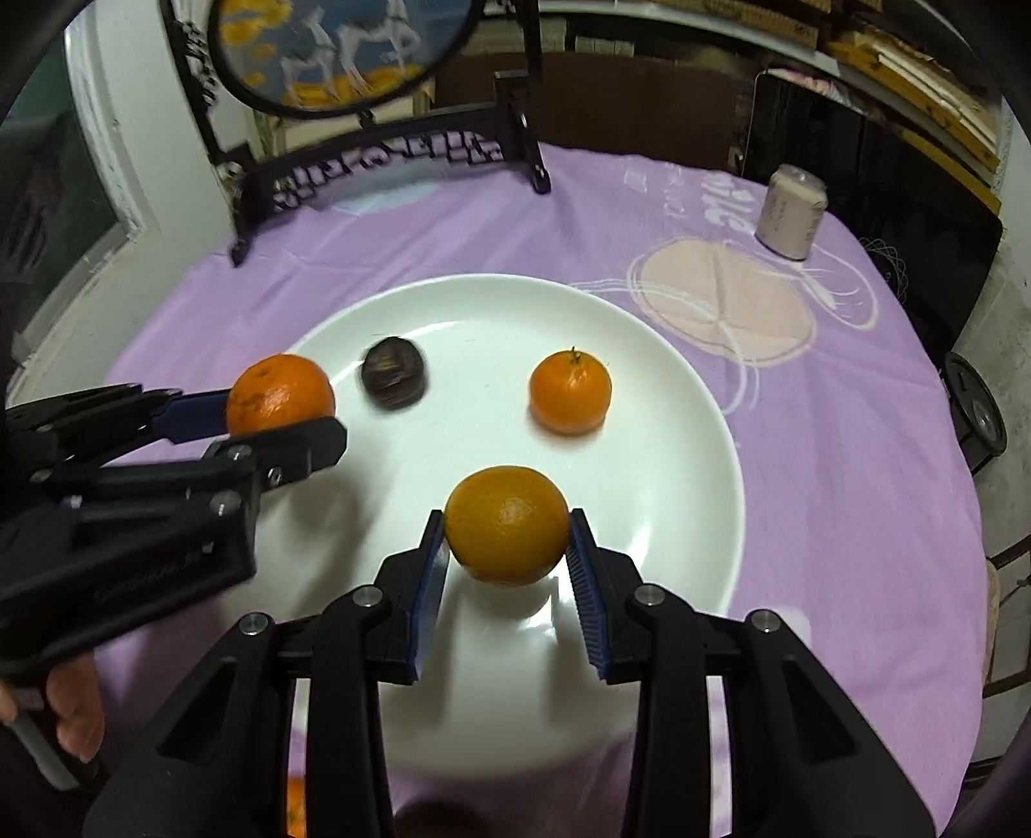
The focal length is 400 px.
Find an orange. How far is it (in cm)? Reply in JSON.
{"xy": [281, 391], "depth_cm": 11.9}
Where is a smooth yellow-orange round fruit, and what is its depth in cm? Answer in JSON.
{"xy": [506, 516], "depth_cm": 10.0}
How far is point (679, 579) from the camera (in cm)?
14.4
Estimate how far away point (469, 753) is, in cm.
10.9
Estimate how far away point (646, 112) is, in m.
0.737
